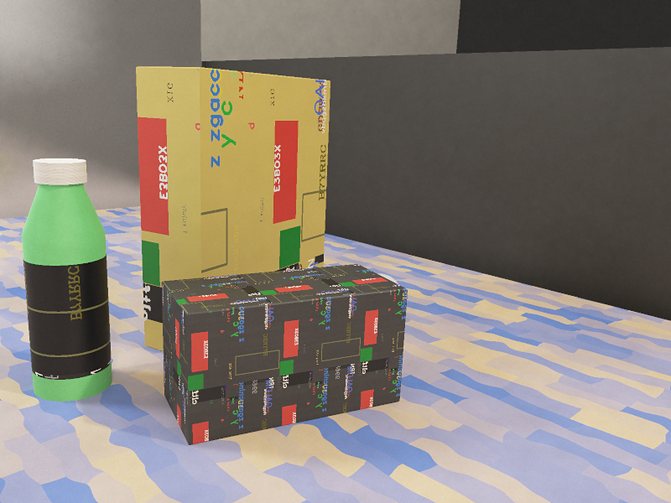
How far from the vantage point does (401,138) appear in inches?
33.01

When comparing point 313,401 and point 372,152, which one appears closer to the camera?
point 313,401

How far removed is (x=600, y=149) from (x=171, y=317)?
494 millimetres

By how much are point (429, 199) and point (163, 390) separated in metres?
0.50

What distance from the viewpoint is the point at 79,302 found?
383 millimetres

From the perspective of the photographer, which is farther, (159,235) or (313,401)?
(159,235)

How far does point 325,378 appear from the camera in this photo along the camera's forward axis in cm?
38.0

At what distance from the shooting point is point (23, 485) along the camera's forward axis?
30.8 cm

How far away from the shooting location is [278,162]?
50.2cm

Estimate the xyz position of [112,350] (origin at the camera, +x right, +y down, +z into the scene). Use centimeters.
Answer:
(-17.1, 7.6, 47.4)

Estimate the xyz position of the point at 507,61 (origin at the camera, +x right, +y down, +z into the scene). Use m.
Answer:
(0.198, -0.219, 0.713)

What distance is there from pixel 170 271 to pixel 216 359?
0.13 meters

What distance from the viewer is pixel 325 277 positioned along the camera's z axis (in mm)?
411

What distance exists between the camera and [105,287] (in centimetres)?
40.1

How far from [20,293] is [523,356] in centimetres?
46.9

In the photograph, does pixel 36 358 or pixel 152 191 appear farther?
pixel 152 191

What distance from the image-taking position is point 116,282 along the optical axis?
2.126 feet

